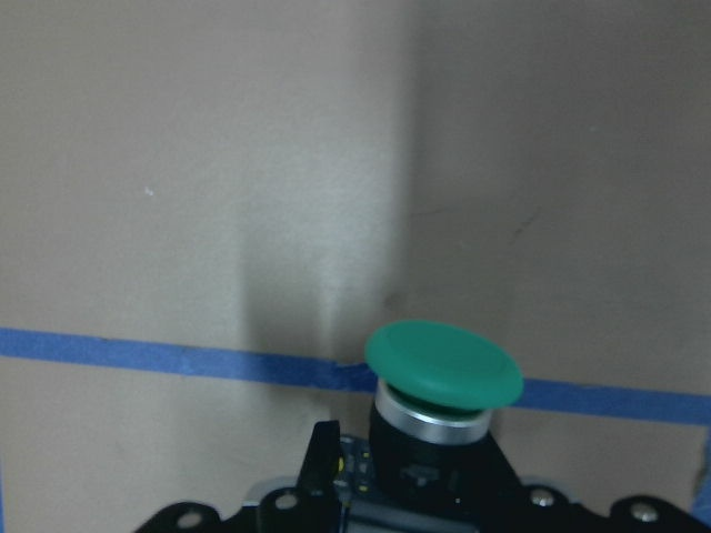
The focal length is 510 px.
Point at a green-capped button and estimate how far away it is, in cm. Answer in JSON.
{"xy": [440, 363], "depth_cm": 12.7}
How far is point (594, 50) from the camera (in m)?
0.140
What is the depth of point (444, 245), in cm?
15.3
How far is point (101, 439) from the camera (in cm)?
17.4
